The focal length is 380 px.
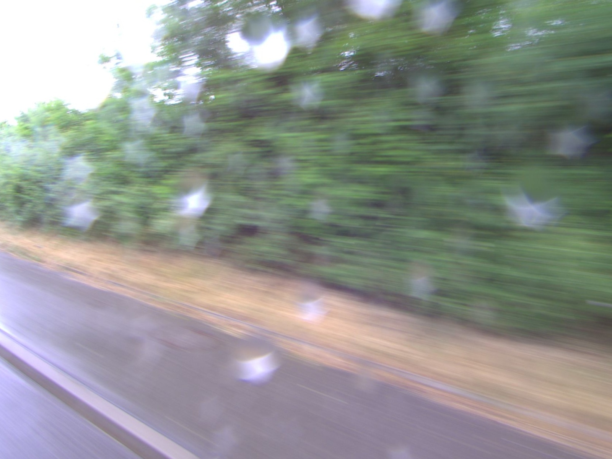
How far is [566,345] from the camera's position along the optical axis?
3.96 m

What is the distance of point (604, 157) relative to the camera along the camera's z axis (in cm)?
406

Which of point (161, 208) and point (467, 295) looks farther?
point (161, 208)

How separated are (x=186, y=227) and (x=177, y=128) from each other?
224cm

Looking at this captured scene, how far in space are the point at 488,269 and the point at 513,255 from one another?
0.30 m

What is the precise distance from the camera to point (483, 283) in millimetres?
4342

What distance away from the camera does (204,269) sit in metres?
6.73

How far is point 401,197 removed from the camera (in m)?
5.69

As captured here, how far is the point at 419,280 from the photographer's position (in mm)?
4567

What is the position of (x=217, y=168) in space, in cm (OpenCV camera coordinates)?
(-146, -96, 622)

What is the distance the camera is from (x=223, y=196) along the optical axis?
6.68m

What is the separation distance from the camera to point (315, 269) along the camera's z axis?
221 inches

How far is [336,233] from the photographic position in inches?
222

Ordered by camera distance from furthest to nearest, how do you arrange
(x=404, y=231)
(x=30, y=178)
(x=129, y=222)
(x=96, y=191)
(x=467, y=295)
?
(x=30, y=178) > (x=96, y=191) > (x=129, y=222) > (x=404, y=231) > (x=467, y=295)

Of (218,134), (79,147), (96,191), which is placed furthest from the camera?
(79,147)

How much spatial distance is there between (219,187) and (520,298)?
5.91 meters

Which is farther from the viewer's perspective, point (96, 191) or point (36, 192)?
point (36, 192)

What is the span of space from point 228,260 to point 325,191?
2.53 meters

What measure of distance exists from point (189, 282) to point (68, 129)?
6935 millimetres

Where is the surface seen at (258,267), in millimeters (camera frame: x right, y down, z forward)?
(-716, 562, 5748)

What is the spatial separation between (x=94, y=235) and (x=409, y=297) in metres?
7.96

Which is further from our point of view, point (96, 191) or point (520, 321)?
point (96, 191)

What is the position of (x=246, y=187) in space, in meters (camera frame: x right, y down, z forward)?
(-1.02, -0.70, 6.53)
